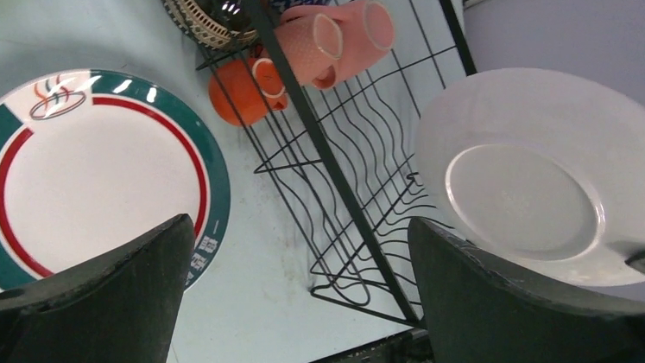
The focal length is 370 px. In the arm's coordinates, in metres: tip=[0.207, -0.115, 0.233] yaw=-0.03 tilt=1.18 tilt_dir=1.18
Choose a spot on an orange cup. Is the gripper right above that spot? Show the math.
Orange cup: pixel (241, 92)
Spot straight below the gripper: (126, 233)
Offset right in the picture ≈ 0.073 m
Offset up in the picture ≈ 0.128 m
Picture right, in the arm's axes = (cos(yaw), sin(yaw)) = (cos(-0.03), sin(-0.03)) = (1.000, -0.030)
Picture up, in the arm's axes = (-sin(yaw), cos(yaw)) = (0.030, 1.000)
Move = offset right × picture right + offset up × picture up = 0.073 × (1.000, -0.030) + 0.128 × (0.030, 1.000) = (0.077, 0.126) m
New position = tip + move = (0.207, -0.115) + (0.077, 0.126) = (0.284, 0.011) m
Distance to move = √(0.077² + 0.126²) = 0.148 m
Lined up (within 0.02 m)? 0.148 ≥ 0.02, so no
